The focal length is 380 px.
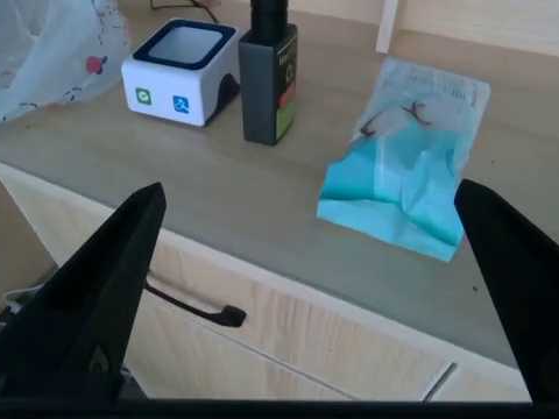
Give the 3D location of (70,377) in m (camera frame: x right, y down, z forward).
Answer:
(-0.033, 0.027, 0.061)

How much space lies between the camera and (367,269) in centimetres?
25.6

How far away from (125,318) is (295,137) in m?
0.296

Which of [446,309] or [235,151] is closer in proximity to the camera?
[446,309]

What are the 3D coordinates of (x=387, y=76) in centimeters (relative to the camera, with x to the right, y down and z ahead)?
(9.0, -11.1, 31.4)

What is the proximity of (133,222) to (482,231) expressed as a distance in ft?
0.312

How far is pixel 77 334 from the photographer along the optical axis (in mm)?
68

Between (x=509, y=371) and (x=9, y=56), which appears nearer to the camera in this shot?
(x=509, y=371)

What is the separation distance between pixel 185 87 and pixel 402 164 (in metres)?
0.227

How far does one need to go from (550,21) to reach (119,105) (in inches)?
20.69

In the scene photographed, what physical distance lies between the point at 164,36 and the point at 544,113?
40.8 centimetres

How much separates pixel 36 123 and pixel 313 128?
0.944ft

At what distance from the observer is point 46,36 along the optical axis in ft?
1.251

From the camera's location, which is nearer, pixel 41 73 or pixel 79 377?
pixel 79 377

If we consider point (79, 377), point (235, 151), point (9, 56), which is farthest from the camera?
point (9, 56)

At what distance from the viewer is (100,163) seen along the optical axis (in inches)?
13.69

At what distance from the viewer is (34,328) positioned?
0.068 meters

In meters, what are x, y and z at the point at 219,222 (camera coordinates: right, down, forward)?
(-0.046, 0.011, 0.293)

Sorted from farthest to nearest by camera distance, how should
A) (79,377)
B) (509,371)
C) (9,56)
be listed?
(9,56) > (509,371) > (79,377)

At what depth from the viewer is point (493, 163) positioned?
13.33 inches

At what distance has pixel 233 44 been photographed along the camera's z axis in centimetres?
40.0

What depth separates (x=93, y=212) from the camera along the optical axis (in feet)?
1.081

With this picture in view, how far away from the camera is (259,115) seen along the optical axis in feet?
1.132
